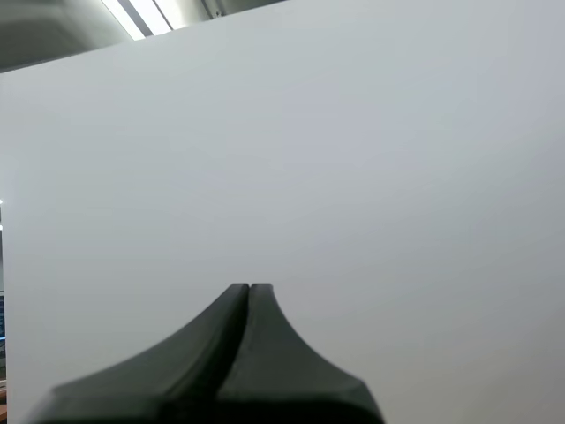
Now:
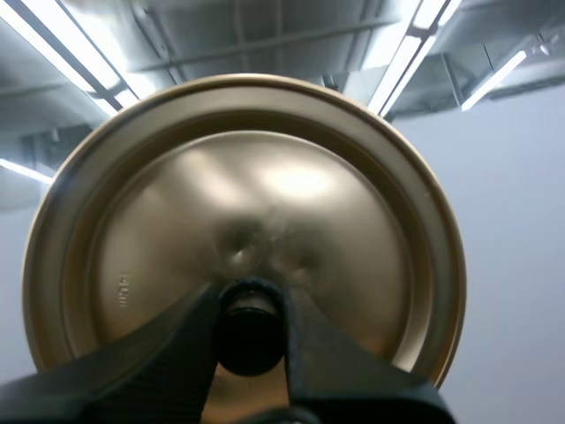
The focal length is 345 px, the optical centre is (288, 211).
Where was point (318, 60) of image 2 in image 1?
hidden
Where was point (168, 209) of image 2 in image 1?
out of view
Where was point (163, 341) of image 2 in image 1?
on the gripper
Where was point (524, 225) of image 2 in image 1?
[530, 47]
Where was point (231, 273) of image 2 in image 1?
out of view
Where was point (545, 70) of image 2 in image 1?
out of view
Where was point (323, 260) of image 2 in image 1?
out of view
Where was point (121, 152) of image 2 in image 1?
out of view
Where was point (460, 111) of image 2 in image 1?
out of view
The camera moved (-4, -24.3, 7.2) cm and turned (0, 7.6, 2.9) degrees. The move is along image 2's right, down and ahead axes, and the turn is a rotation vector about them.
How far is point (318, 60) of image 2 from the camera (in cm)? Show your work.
Same point in image 1: hidden, so can't triangulate
Depth ≈ 245.7 cm
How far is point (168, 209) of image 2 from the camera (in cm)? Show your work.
Same point in image 1: out of view, so can't triangulate
Depth ≈ 15.0 cm
